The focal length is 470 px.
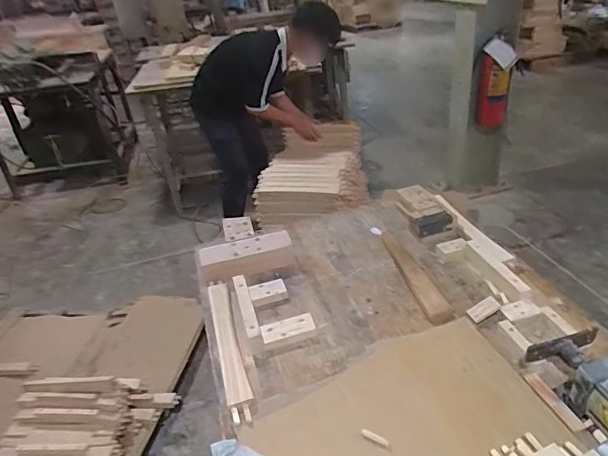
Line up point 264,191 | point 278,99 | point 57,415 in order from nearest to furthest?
point 57,415 → point 264,191 → point 278,99

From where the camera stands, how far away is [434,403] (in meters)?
0.775

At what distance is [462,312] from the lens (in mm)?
975

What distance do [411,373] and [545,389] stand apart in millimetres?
235

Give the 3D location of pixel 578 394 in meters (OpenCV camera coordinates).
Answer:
(0.445, 0.269, 0.713)

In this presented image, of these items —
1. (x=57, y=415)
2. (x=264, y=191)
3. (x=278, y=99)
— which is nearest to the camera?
(x=57, y=415)

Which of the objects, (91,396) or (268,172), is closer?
(91,396)

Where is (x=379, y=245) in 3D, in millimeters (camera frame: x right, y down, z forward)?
(203, 47, 1245)

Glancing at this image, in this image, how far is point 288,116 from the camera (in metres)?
2.477

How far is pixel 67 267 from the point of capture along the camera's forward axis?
258.7 cm

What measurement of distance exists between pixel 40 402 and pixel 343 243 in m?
1.145

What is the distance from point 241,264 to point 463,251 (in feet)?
1.791

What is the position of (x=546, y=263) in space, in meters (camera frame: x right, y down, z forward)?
(1.156, 0.167, 2.142)

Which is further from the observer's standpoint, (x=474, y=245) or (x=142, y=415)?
(x=142, y=415)

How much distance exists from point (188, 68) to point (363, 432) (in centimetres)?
235.0

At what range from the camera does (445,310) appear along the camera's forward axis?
0.969 m

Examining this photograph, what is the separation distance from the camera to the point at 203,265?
45.91 inches

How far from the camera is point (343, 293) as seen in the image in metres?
1.066

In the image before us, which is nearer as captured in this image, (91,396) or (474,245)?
(474,245)

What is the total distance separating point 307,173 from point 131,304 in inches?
38.11

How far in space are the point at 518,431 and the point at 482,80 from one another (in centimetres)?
224.1

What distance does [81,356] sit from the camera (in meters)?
1.966

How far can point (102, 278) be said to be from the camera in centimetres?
254.1
